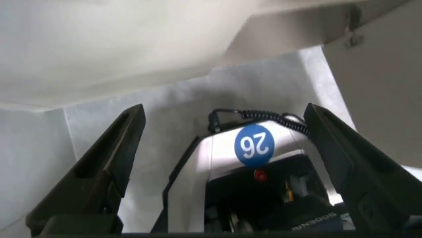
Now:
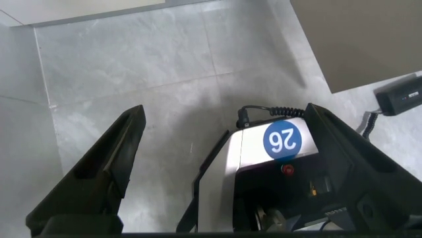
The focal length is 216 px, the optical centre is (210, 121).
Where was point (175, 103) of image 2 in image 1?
hidden
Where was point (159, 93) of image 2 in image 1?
hidden
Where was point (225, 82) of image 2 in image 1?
hidden
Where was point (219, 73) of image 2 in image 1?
hidden
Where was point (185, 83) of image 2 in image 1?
hidden
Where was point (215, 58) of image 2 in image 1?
hidden
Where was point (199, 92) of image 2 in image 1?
hidden
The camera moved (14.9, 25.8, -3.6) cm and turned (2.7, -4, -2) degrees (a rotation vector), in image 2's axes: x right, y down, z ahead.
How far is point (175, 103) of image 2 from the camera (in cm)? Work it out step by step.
In image 1: hidden, so can't triangulate
Depth by eye: about 74.9 cm
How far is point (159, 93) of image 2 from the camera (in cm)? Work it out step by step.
In image 1: hidden, so can't triangulate
Depth by eye: about 74.4 cm
